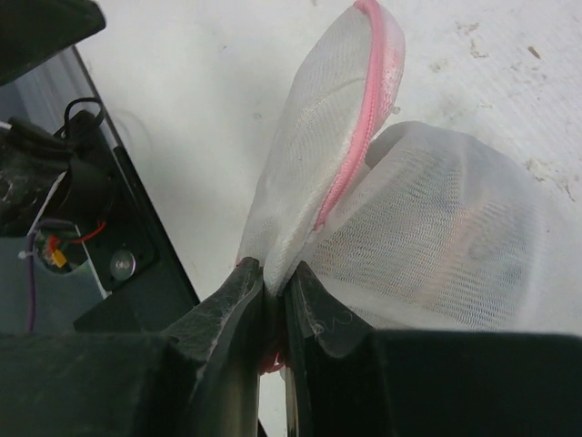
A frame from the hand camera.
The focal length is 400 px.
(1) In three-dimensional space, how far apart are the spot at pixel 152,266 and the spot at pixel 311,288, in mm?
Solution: It's about 313 millimetres.
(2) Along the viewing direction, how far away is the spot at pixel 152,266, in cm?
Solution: Roughly 38.7 centimetres from the viewpoint.
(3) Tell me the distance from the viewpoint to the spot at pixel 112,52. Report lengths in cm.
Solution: Its depth is about 44.8 centimetres.
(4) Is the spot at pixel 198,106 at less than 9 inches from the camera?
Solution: no
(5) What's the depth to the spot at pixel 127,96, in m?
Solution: I'd say 0.430 metres.
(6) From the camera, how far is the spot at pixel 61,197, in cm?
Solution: Around 34.2 centimetres.
